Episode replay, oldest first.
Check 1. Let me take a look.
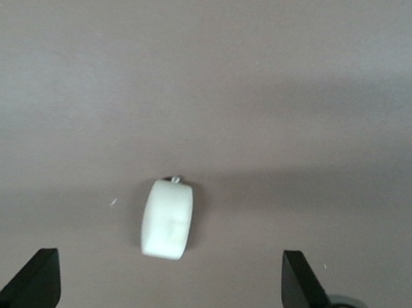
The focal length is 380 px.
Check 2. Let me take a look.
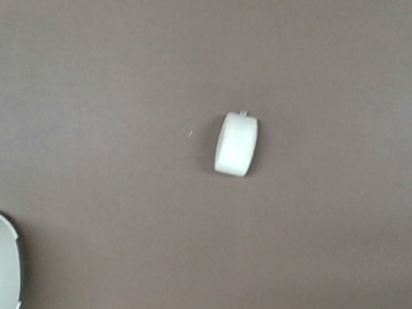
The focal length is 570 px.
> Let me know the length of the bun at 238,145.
It comes to about 0.066m.
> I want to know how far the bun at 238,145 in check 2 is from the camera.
That's 0.574m.
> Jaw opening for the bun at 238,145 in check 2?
I'd put it at 0.042m.
